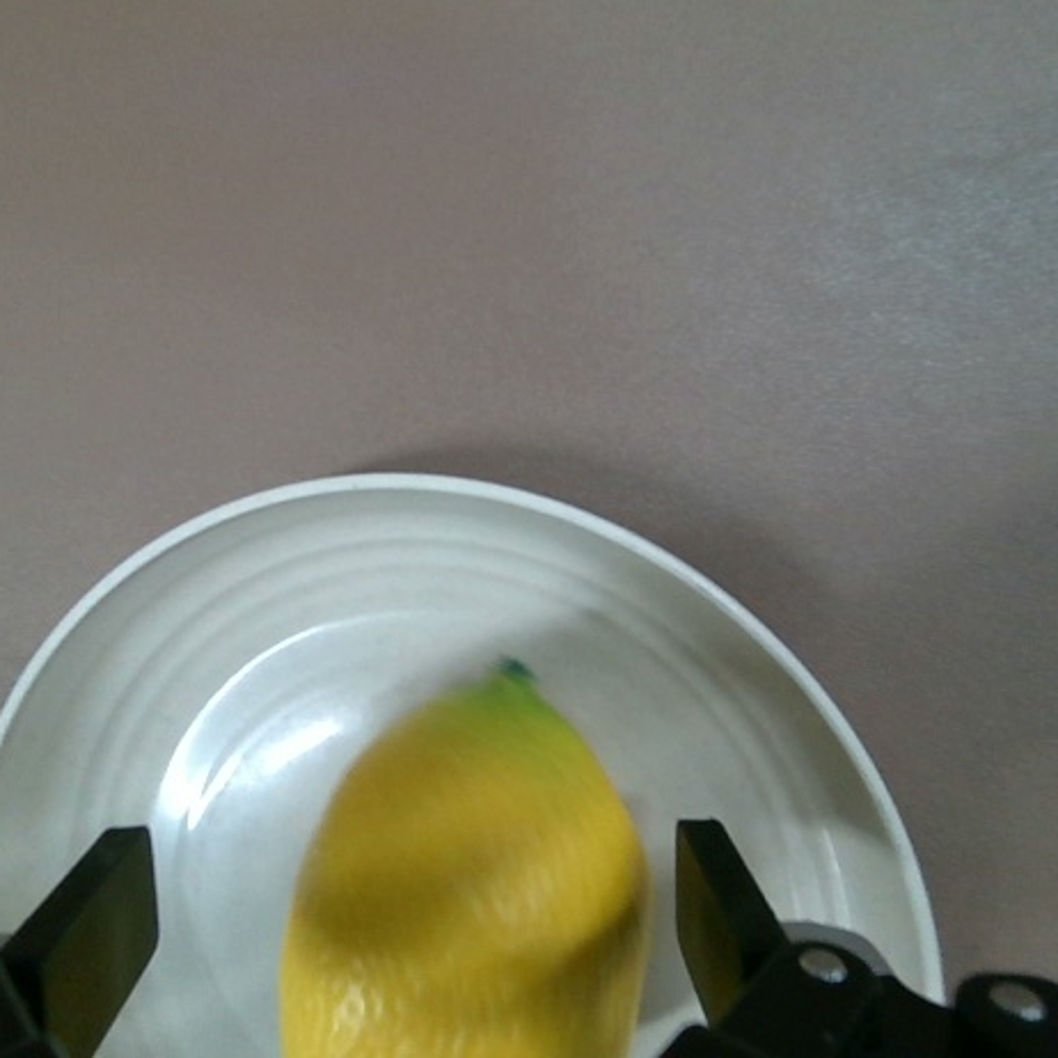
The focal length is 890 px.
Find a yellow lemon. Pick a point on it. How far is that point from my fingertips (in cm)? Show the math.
Where the fingertips would meet: at (418, 834), depth ≈ 16.4 cm
Yellow lemon: at (468, 878), depth ≈ 14.0 cm
Ahead = object depth - fingertip depth = 14.0 - 16.4 = -2.4 cm
Right of the fingertips ≈ 0.9 cm
Down from the fingertips ≈ -0.2 cm
Total distance = sqrt(ahead^2 + right^2 + down^2) = sqrt((-2.4)^2 + 0.9^2 + (-0.2)^2) = 2.6 cm
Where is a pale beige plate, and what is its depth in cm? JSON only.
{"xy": [342, 630], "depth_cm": 18.4}
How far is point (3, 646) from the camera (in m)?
0.22
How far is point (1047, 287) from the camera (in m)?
0.17
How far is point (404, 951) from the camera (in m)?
0.13
